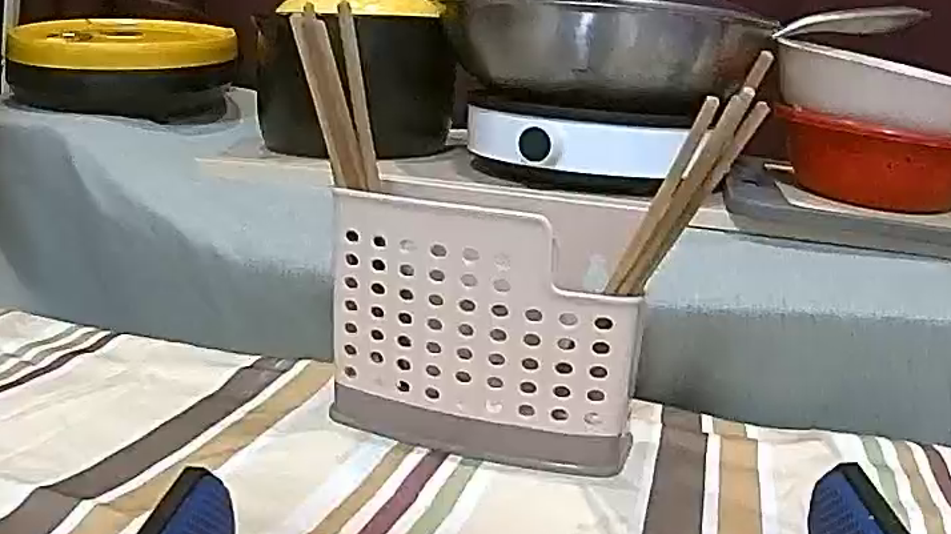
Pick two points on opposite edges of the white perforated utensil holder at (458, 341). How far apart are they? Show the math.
Real span ~ 18.3 cm
Edge pixels: (334, 316), (638, 341)
Span in pixels = sqrt((638 - 334)**2 + (341 - 316)**2) = 305 px
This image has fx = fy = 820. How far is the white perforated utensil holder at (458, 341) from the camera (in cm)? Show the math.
Distance = focal length * real span / span in pixels = 820 * 18.3 / 305 = 49.2 cm
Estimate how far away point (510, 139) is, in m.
0.696
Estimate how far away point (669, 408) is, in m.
0.591
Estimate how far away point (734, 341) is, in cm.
58.8
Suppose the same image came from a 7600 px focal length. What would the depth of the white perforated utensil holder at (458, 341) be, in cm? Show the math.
Distance = focal length * real span / span in pixels = 7600 * 18.3 / 305 = 456.0 cm
